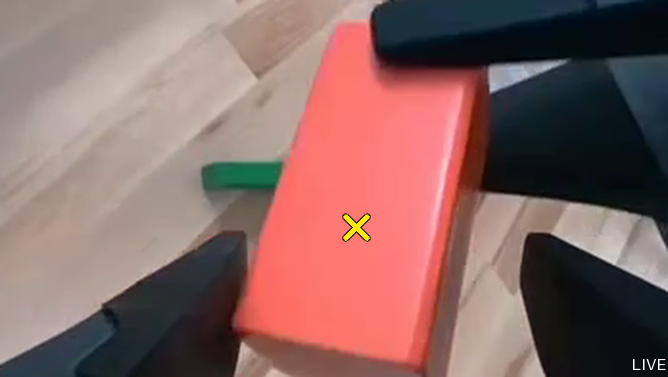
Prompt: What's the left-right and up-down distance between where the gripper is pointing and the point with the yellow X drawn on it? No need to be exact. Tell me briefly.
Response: 1 cm left and 1 cm up, roughly.

